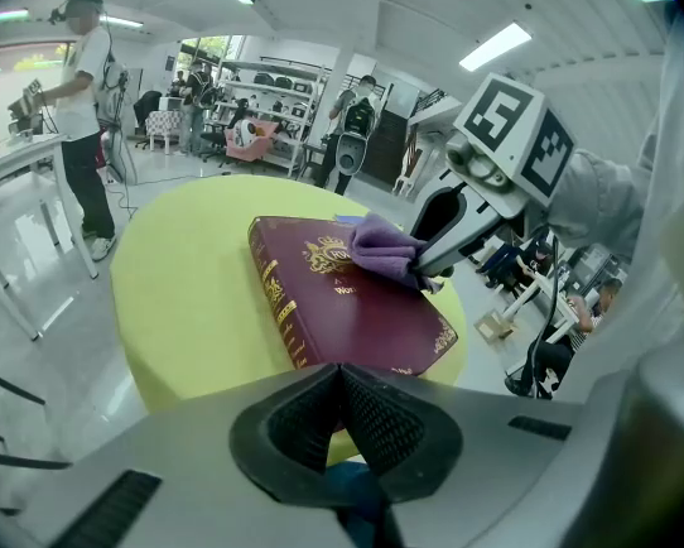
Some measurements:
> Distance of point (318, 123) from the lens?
311 centimetres
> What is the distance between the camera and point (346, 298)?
17 centimetres
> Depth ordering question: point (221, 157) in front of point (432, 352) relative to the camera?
no
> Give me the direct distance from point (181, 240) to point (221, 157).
387 centimetres
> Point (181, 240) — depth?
19 centimetres
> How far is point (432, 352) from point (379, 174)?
537 centimetres
